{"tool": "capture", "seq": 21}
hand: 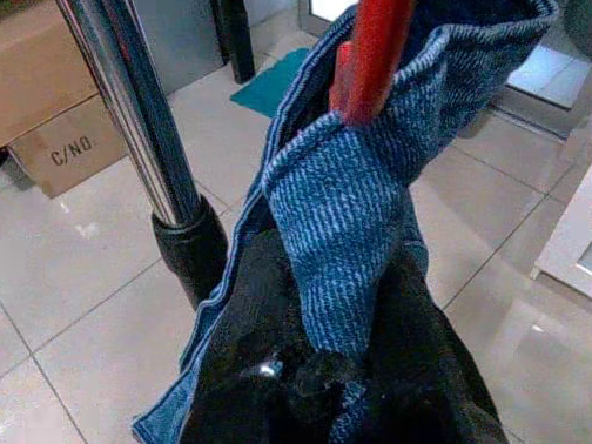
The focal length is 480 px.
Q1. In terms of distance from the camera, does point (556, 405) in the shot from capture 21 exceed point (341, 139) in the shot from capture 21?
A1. yes

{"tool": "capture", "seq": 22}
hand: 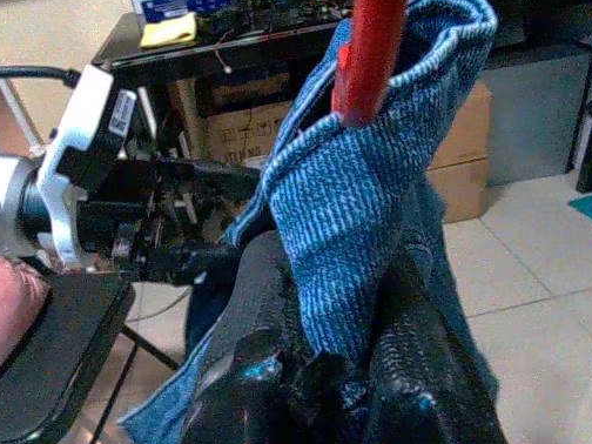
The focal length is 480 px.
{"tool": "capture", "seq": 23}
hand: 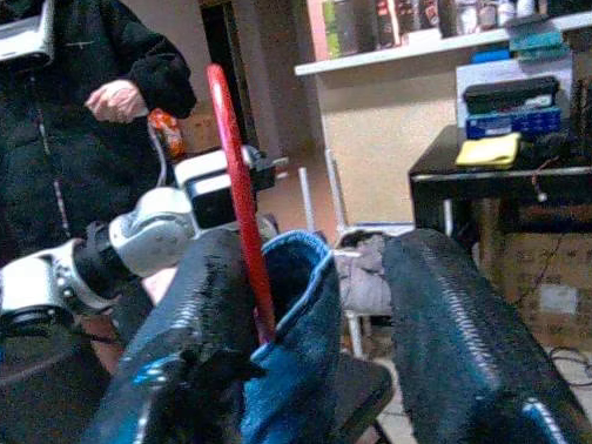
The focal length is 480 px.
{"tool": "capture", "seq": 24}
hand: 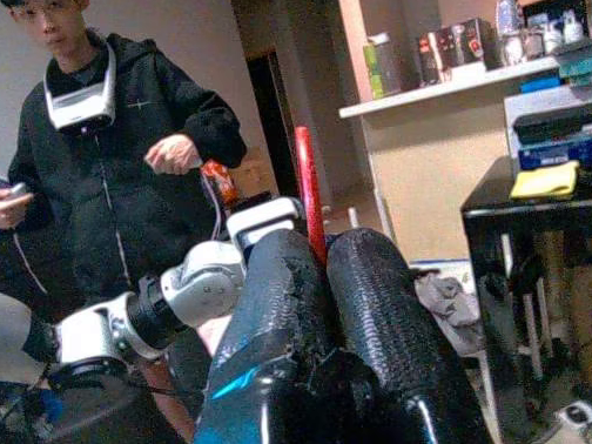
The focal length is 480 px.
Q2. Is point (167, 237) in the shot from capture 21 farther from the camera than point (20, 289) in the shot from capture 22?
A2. no

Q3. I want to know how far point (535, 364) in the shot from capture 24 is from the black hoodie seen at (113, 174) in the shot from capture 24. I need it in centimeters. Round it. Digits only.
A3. 122

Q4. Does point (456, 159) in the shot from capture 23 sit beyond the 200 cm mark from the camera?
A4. no

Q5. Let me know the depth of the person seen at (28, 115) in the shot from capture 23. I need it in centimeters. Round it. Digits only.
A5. 103

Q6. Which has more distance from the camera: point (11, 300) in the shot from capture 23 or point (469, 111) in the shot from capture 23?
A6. point (469, 111) in the shot from capture 23

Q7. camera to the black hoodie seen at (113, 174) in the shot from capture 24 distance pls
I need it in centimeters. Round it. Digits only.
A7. 111

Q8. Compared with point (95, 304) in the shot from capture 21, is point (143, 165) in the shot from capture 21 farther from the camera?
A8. no

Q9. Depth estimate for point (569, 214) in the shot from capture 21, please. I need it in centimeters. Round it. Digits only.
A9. 81

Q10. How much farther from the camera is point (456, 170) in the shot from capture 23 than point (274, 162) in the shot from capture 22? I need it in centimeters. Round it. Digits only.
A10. 109

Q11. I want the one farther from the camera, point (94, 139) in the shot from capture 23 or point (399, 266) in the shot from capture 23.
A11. point (94, 139) in the shot from capture 23

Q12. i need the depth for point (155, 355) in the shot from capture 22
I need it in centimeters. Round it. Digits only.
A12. 108

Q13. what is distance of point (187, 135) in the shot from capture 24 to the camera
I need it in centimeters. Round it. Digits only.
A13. 108

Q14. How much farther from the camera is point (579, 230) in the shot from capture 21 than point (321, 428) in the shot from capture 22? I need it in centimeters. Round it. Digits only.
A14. 75

